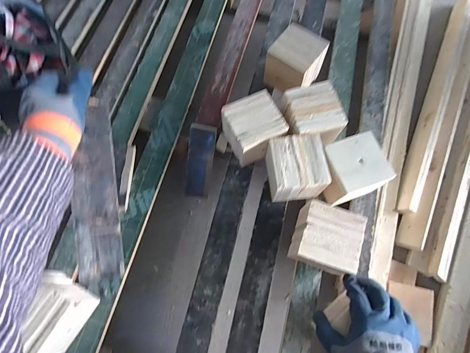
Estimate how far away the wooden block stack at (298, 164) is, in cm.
53.0
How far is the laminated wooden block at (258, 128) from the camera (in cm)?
55.7
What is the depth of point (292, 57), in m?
0.56
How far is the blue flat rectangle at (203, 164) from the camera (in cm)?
62.3
